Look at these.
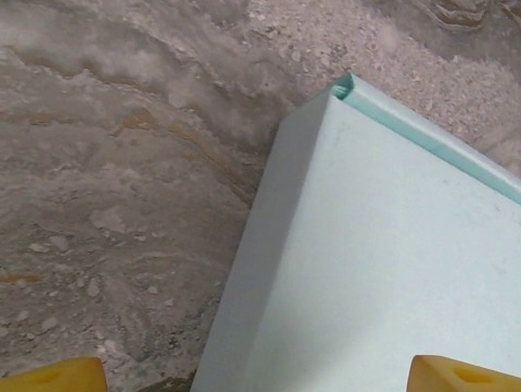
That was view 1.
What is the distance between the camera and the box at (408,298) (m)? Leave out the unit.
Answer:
0.125
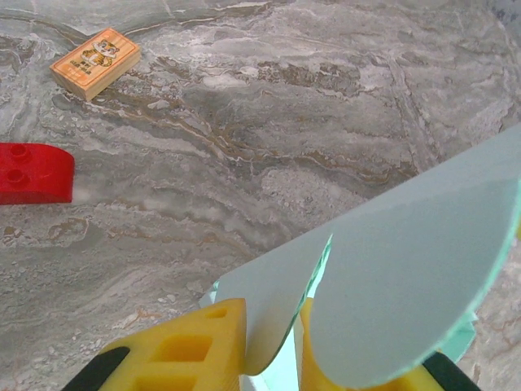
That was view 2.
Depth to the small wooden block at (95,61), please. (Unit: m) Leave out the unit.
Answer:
0.232
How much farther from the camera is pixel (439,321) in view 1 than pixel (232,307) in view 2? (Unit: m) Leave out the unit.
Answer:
0.047
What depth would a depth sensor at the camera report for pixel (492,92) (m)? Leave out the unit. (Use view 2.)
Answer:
0.420
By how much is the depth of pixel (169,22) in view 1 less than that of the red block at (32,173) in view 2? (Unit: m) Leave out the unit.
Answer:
0.037
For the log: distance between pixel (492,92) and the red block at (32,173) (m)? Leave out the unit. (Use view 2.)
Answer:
0.512
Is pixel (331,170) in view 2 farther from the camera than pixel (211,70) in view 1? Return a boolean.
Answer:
true
